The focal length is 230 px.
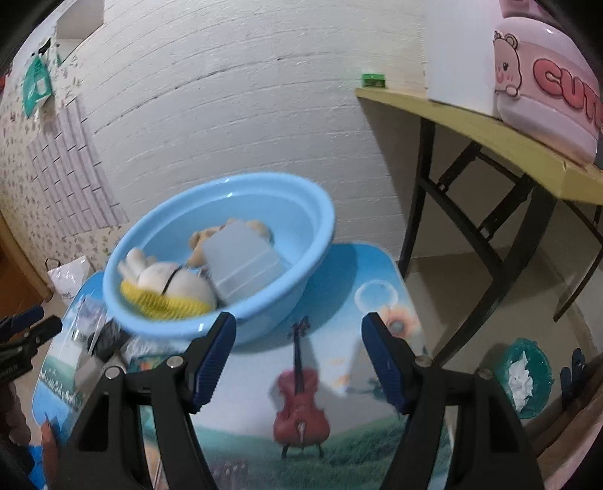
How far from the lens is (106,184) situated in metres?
0.630

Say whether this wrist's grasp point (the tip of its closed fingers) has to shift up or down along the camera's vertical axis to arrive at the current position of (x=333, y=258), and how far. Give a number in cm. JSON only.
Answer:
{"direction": "up", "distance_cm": 3.2}

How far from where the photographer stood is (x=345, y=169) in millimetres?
654

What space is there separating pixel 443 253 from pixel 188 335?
3.413ft

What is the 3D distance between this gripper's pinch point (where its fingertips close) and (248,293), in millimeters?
64

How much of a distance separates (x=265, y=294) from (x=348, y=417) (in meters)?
0.124

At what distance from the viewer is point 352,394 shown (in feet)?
0.546

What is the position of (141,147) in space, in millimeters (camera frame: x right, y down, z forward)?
(-513, -349, 564)

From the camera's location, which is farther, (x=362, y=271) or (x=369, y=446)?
(x=362, y=271)

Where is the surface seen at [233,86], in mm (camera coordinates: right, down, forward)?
(-175, -451, 480)

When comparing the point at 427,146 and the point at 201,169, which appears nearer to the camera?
the point at 427,146

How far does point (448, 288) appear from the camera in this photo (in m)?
0.816

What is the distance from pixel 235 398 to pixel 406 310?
19.1cm

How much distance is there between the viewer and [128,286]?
154 millimetres

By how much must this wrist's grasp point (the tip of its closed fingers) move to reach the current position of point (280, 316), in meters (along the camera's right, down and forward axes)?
(-0.019, 0.021, 0.080)

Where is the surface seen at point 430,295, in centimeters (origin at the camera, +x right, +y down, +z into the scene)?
(53.0, 16.2, 81.3)

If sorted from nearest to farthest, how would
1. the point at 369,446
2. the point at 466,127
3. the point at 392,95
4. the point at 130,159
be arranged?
the point at 369,446
the point at 466,127
the point at 392,95
the point at 130,159

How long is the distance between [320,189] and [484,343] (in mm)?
905

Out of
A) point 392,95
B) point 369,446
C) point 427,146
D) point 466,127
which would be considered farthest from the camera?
point 427,146

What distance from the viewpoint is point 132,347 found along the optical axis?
187 mm

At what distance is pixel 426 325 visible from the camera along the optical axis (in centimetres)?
73.3

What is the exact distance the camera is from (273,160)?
63.5 cm

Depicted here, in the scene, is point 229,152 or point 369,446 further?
point 229,152

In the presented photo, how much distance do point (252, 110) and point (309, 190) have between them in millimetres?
452

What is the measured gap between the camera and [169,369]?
0.216 feet

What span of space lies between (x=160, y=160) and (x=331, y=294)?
0.691 metres

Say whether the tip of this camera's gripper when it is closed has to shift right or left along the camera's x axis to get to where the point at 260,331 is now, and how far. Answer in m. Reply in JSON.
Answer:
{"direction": "left", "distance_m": 0.037}
